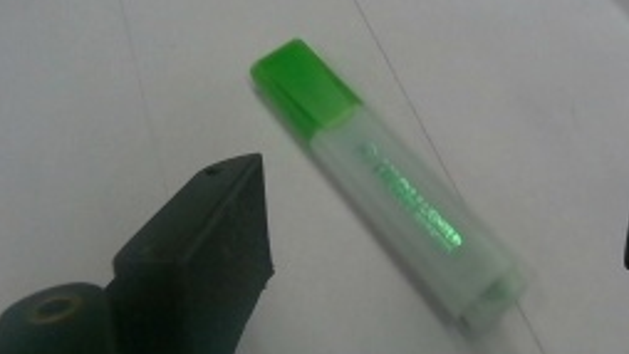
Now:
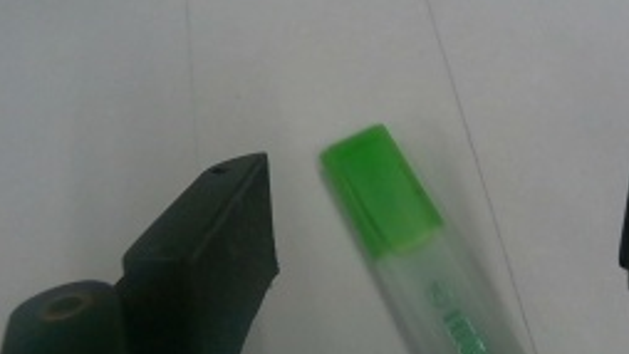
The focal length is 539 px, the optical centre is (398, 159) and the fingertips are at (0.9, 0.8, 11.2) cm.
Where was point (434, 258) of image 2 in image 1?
[358, 126]
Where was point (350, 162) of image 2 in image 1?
[275, 68]
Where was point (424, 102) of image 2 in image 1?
[336, 26]
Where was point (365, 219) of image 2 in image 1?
[295, 109]
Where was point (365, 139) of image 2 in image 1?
[286, 50]
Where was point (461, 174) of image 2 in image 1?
[375, 72]
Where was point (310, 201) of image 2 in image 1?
[248, 114]
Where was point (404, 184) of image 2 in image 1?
[324, 76]
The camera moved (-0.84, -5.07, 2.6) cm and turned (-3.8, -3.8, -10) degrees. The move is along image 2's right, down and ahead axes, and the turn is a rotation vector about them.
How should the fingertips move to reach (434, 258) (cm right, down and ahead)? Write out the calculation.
Same point in image 1: (358, 126)
Lens distortion: small
Corrected for the turn = (358, 126) rotated by (3.8, 3.8, 10) degrees = (403, 87)
Disparity in y = 87 - 258 = -171 px
Pixels from centre = 87 - 159 = -72 px
Depth = (focal length * move down - pixels from centre * move ahead) / disparity = (539 * (-5.07) - (-72) * 2.6) / (-171) = (-2732.73 - (-187.2)) / (-171) = -2545.53 / (-171) = 14.9 cm
Right of the camera = (x - centre x) * depth / focal length = (434 - 398) * 14.9 / 539 = 1.0 cm
Down from the camera = (y - centre y) * depth / focal length = (258 - 159) * 14.9 / 539 = 2.7 cm
From the fingertips = (right, down, depth) - fingertips = (1.0, 2.7, 14.9) - (0.9, 0.8, 11.2) = (0.1, 1.9, 3.7) cm
Between the fingers? no
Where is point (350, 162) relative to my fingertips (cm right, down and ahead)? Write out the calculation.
Same point in image 1: (275, 68)
Lens distortion: small
Corrected for the turn = (275, 68) rotated by (3.8, 3.8, 10) degrees = (331, 15)
Disparity in y = 15 - 162 = -147 px
Pixels from centre = 15 - 159 = -144 px
Depth = (focal length * move down - pixels from centre * move ahead) / disparity = (539 * (-5.07) - (-144) * 2.6) / (-147) = (-2732.73 - (-374.4)) / (-147) = -2358.33 / (-147) = 16.0 cm
Right of the camera = (x - centre x) * depth / focal length = (350 - 398) * 16.0 / 539 = -1.4 cm
Down from the camera = (y - centre y) * depth / focal length = (162 - 159) * 16.0 / 539 = 0.1 cm
From the fingertips = (right, down, depth) - fingertips = (-1.4, 0.1, 16.0) - (0.9, 0.8, 11.2) = (-2.3, -0.7, 4.8) cm
Between the fingers? no
